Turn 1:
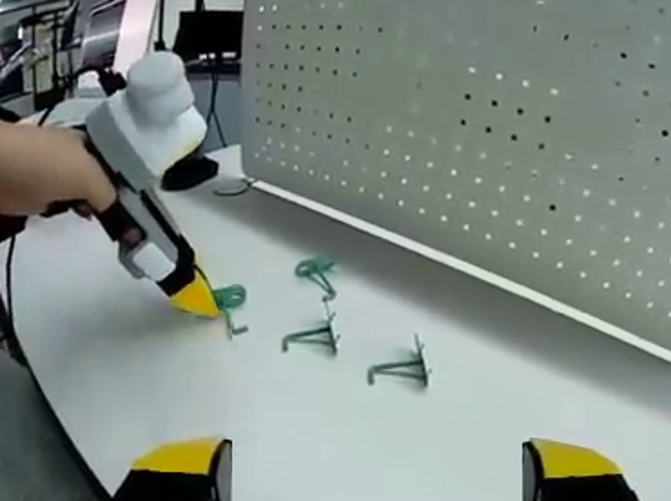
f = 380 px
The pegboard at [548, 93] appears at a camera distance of 10.6 in.
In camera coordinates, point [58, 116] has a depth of 23.3 in.
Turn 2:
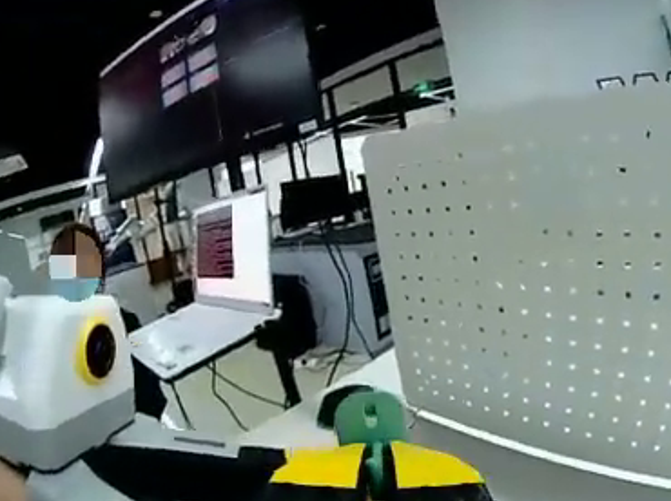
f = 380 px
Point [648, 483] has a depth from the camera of 9.1 in.
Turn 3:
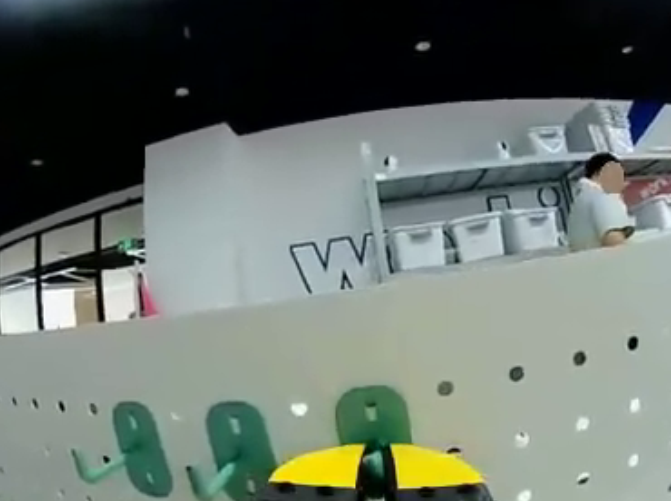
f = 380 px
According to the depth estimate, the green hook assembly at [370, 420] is 4.8 in from the camera.
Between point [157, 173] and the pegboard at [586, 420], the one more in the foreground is the pegboard at [586, 420].
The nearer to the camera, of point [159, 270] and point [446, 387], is point [446, 387].
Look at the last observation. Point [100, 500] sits 5.3 in from the camera.
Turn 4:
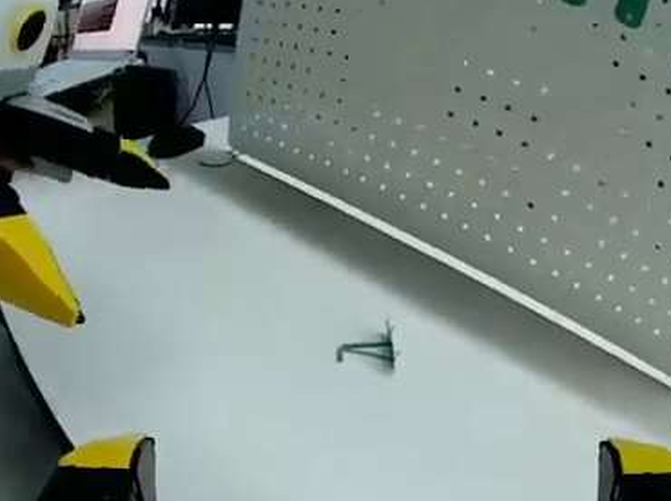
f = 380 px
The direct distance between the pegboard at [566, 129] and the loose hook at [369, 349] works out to 9.9 in.
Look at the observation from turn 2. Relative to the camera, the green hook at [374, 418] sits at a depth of 4.8 in.
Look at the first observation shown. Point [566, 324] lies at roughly 12.7 in from the camera.
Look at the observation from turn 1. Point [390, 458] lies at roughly 8.3 in from the camera.
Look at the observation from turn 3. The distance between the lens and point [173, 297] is 101.3 in.
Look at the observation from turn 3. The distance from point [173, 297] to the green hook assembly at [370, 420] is 107.7 in.
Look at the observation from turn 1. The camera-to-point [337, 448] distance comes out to 8.5 in.
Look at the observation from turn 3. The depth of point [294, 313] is 5.1 in.
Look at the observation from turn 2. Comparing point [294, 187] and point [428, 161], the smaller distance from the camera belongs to point [428, 161].
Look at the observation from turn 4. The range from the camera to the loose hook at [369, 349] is 11.3 in.
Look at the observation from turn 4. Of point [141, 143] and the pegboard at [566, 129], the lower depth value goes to the pegboard at [566, 129].
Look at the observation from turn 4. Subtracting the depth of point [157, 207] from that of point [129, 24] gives 6.6 in.
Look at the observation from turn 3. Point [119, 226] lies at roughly 139.0 in from the camera.
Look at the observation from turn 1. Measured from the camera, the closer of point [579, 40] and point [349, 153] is point [579, 40].
